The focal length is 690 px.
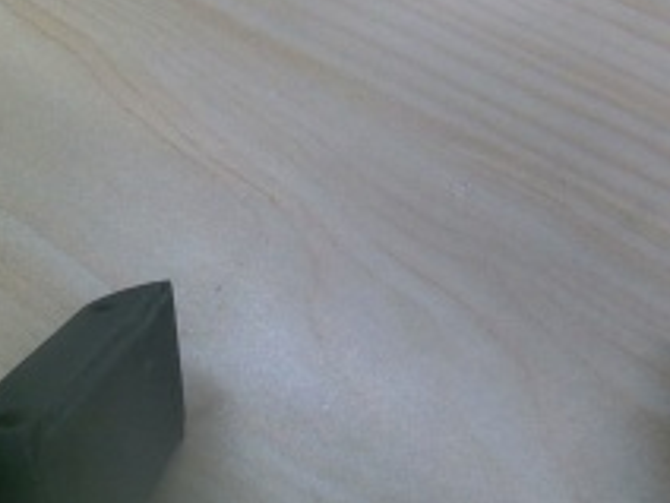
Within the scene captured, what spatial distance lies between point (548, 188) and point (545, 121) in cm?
1.6

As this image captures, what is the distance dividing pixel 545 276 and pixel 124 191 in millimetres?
76

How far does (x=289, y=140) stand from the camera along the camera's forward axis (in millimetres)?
131

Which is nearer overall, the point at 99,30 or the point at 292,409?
the point at 292,409

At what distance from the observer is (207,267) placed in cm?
11.8

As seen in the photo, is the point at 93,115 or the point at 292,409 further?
the point at 93,115

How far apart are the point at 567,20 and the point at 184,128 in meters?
0.082

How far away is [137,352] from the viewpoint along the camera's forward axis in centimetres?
7.6

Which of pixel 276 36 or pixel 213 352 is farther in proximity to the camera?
pixel 276 36

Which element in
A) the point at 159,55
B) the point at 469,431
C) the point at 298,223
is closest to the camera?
the point at 469,431

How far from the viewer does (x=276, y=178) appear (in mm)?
126

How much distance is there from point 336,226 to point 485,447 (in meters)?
0.045

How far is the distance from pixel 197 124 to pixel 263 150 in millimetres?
15

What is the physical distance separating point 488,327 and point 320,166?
0.043 metres

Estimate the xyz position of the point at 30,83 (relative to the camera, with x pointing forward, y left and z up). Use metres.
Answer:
(0.143, 0.061, 0.033)

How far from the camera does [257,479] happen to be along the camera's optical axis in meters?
0.099

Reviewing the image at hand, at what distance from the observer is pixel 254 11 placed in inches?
5.89

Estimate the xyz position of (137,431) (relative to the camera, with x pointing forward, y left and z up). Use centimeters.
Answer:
(7.7, 2.2, -2.0)

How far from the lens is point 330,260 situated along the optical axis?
117 mm

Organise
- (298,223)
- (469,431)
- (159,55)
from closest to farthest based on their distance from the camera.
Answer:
(469,431) < (298,223) < (159,55)

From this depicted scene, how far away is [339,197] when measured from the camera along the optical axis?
12.3 cm

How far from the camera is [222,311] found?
0.113 meters

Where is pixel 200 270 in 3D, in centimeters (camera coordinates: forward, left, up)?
(11.7, 2.2, -0.3)
